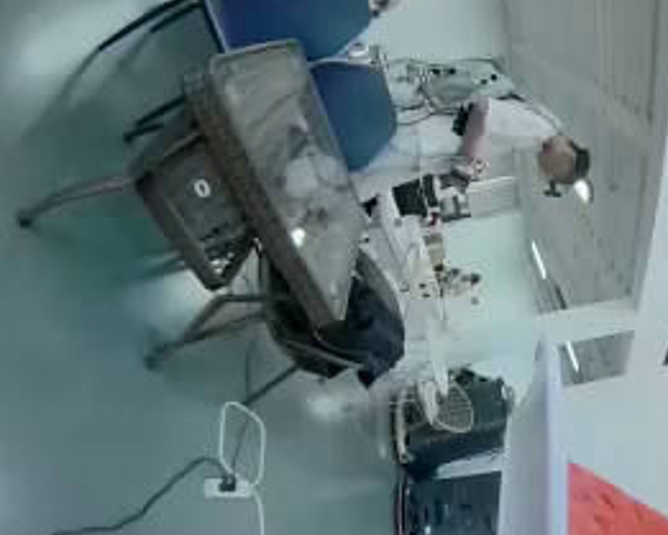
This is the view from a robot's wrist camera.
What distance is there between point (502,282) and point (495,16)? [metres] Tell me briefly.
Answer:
The 3D distance between point (502,282) and point (495,16) comes to 4.61 metres.
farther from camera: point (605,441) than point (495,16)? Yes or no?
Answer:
No.
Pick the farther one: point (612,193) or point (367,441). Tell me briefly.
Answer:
As for point (612,193) and point (367,441), the farther away is point (612,193).
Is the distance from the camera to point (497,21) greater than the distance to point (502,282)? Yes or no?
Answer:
No.
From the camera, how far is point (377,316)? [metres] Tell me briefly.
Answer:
Point (377,316) has a depth from the camera of 1.43 metres.
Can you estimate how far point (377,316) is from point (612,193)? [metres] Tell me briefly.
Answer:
Going straight from point (612,193) to point (377,316) covers 3.23 metres.
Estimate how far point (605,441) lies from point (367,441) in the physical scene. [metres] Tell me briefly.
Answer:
Between point (367,441) and point (605,441), the distance is 2.21 metres.
